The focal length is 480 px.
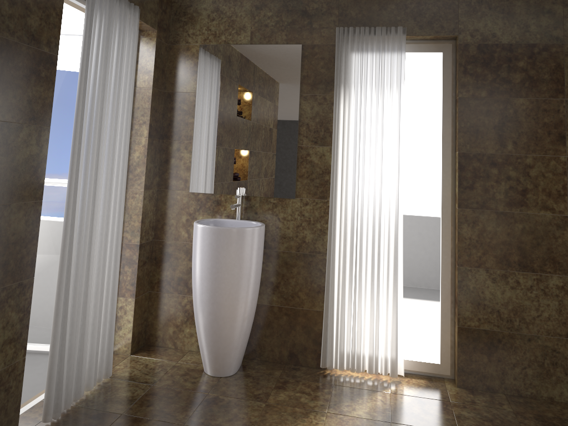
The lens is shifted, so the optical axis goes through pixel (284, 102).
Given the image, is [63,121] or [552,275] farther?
[63,121]

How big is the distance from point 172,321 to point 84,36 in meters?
2.05

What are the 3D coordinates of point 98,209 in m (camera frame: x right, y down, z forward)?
(-1.05, 0.60, 2.70)

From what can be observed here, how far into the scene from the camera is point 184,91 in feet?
11.6

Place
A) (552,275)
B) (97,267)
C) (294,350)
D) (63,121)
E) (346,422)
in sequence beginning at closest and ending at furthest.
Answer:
(346,422) < (97,267) < (552,275) < (294,350) < (63,121)

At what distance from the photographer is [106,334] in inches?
110

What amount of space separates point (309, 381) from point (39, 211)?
187 centimetres

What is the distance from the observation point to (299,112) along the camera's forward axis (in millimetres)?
3336

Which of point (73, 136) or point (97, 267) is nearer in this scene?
point (73, 136)

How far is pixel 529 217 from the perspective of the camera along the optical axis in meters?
2.95

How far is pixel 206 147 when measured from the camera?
343 centimetres

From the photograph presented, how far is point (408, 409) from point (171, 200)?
1.96 m

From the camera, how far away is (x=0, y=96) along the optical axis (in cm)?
205

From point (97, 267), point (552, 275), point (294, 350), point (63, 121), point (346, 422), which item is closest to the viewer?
point (346, 422)

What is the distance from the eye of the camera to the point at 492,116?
10.1ft

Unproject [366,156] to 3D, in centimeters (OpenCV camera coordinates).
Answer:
(55, 36, 320)

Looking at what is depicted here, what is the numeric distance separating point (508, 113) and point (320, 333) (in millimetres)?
1864

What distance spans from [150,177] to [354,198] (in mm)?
1425

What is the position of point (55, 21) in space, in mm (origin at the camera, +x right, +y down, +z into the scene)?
(-1133, -403, 2373)

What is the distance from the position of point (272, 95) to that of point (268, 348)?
169 centimetres

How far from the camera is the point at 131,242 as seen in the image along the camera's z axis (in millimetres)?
3253

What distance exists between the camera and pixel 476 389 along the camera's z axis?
2892mm

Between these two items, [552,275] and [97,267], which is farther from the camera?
[552,275]
